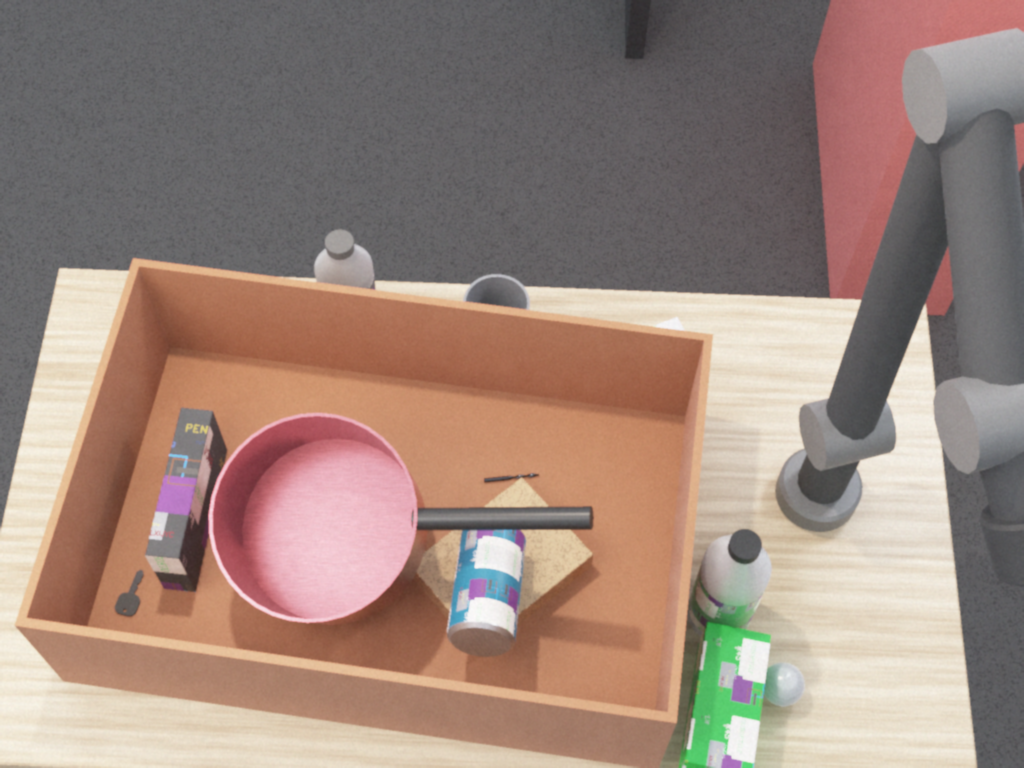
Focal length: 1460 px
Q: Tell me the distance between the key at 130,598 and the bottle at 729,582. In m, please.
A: 0.61 m
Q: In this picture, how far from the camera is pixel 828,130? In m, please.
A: 2.74 m
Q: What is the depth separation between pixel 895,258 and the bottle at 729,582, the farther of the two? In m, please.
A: 0.20 m
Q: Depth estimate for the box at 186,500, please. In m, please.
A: 1.46 m
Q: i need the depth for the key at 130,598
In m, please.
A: 1.51 m
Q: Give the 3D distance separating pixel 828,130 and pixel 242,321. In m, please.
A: 1.52 m
